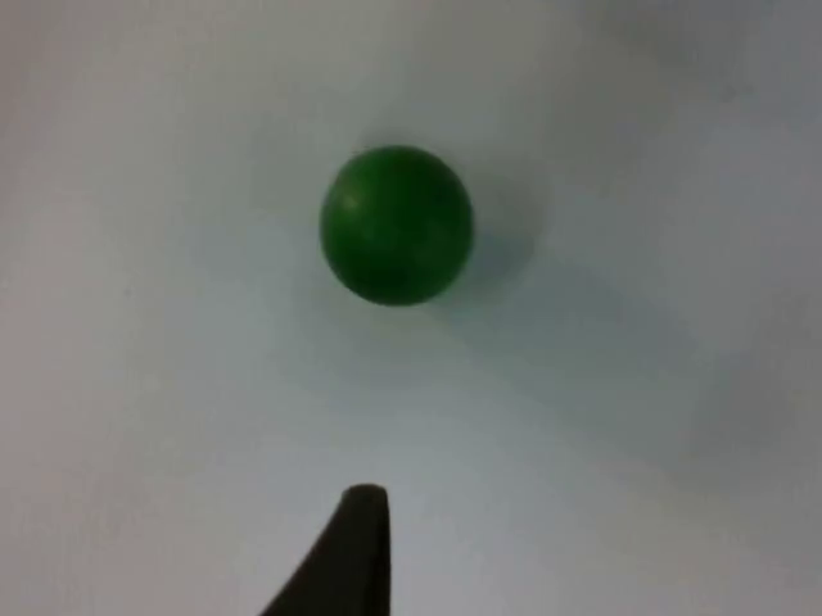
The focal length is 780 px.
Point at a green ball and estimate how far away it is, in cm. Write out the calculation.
Pixel: (398, 218)
Endpoints: (396, 146), (396, 304)
Size in the image = 304 - 146 = 158 px
True size ~ 4.3 cm
Distance from the camera = focal length * true size / size in the image = 780 * 4.3 / 158 = 21.2 cm
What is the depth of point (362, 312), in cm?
24.1
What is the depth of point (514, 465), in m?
0.24
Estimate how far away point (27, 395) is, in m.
0.24
